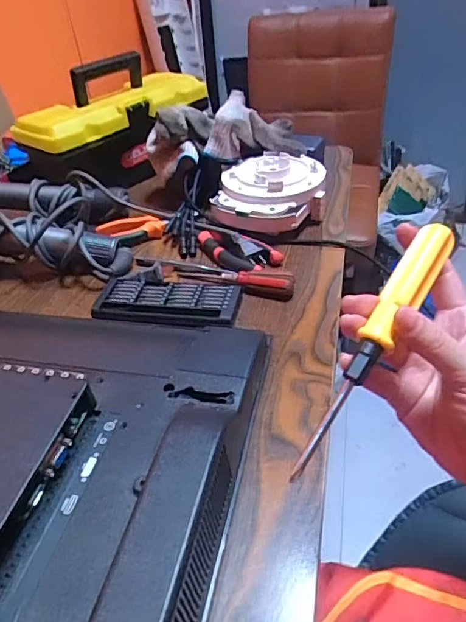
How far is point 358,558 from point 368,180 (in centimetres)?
102.1

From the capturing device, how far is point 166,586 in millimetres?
250

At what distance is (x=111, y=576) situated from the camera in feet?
0.834

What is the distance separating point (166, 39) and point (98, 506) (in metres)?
1.534

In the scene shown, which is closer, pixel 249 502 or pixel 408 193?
pixel 249 502

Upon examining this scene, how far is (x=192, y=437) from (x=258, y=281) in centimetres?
25.1

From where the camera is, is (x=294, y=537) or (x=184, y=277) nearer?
(x=294, y=537)

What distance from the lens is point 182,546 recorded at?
0.265 meters

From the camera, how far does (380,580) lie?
480mm

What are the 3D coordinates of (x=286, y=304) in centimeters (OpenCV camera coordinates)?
(5.9, -0.8, 53.1)

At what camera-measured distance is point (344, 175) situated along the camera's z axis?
29.71 inches

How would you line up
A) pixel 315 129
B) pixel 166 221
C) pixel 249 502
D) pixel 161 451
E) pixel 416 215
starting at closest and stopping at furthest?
pixel 161 451 < pixel 249 502 < pixel 166 221 < pixel 315 129 < pixel 416 215

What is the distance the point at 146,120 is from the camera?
734 millimetres

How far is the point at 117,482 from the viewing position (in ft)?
1.058

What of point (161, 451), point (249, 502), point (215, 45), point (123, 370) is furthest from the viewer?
point (215, 45)

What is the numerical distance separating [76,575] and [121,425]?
4.18 inches

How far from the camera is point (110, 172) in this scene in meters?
0.750

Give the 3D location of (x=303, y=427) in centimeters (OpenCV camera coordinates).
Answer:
(5.9, 9.7, 40.4)

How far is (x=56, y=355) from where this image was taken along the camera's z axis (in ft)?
1.398

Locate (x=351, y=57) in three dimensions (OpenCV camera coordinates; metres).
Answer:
(0.298, -0.638, 1.226)

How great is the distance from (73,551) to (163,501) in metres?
0.064

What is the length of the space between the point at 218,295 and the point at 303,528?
0.263 meters

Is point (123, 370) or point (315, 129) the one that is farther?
point (315, 129)
